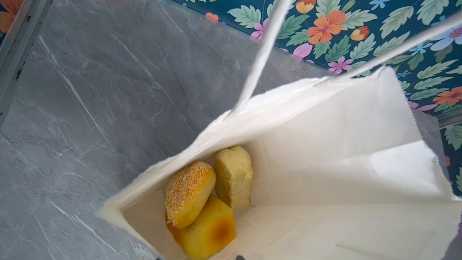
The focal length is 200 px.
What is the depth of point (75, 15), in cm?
36.3
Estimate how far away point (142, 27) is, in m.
0.40
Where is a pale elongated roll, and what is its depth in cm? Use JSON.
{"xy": [233, 165], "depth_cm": 28.2}
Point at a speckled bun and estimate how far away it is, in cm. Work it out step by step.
Pixel: (192, 185)
Endpoints: (171, 223), (204, 162)
Size in pixels = sqrt((204 - 171)**2 + (223 - 162)**2) = 69 px
Real size ~ 8.3 cm
Depth = focal length * real size / size in pixels = 200 * 8.3 / 69 = 24.1 cm
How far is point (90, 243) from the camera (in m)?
0.29
